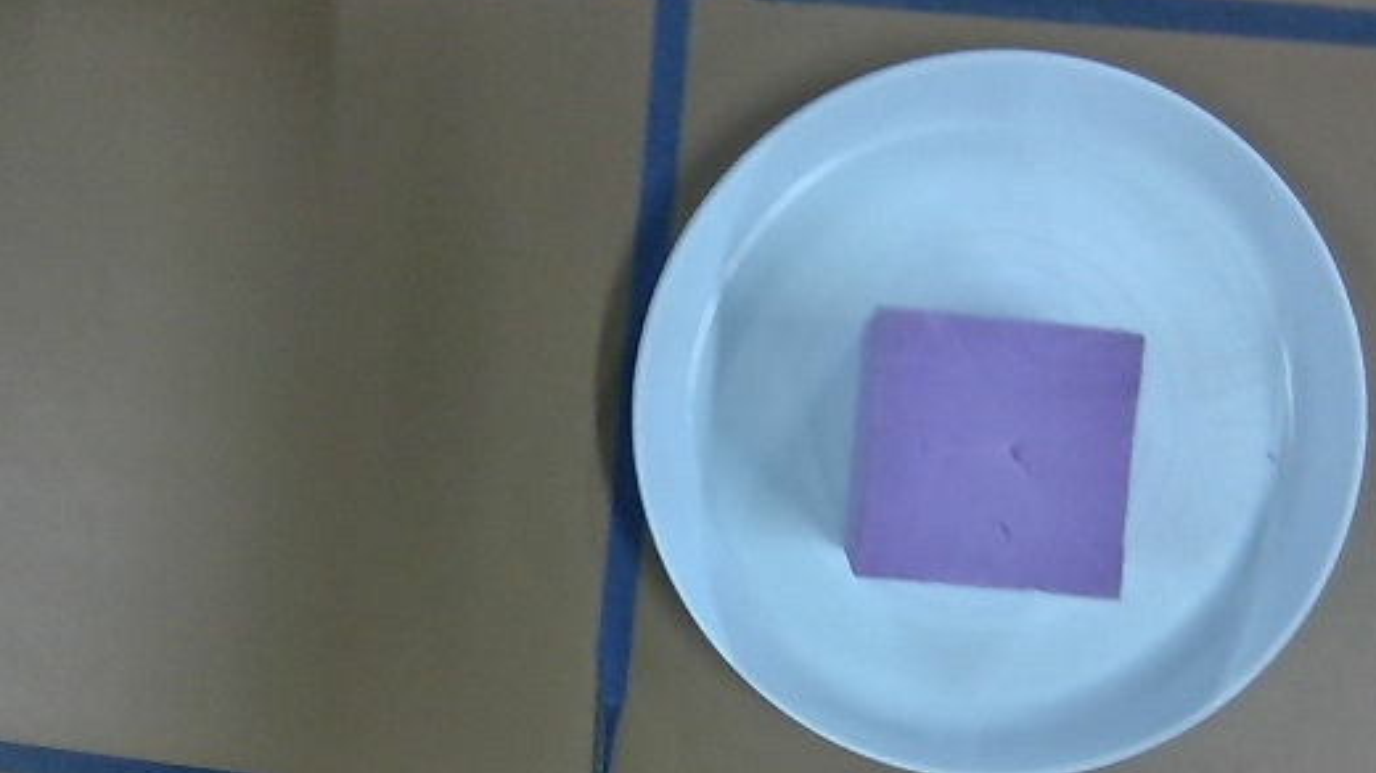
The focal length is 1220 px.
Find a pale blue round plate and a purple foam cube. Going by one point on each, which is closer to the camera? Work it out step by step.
Pale blue round plate: at (1229, 602), depth ~ 33.1 cm
Purple foam cube: at (996, 451), depth ~ 27.2 cm
Comparison: 27.2 < 33.1
Closer to the camera: purple foam cube
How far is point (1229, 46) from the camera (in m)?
0.326
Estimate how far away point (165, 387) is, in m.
0.355
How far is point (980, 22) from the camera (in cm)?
33.1
